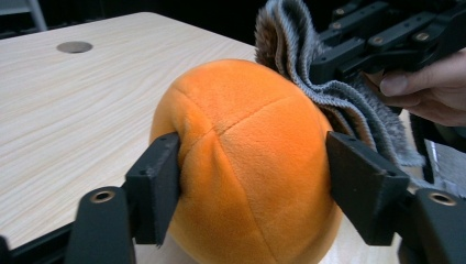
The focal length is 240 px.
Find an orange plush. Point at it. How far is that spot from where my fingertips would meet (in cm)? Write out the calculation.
Where the fingertips would meet: pixel (254, 145), depth ≈ 11.2 cm
Orange plush: pixel (257, 216), depth ≈ 8.0 cm
Ahead = object depth - fingertip depth = 8.0 - 11.2 = -3.2 cm
Right of the fingertips ≈ -0.2 cm
Down from the fingertips ≈ 2.2 cm
Distance = sqrt(ahead^2 + right^2 + down^2) = sqrt((-3.2)^2 + (-0.2)^2 + 2.2^2) = 3.9 cm
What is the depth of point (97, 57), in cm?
36.4
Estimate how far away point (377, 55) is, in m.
0.14
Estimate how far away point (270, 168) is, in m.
0.08
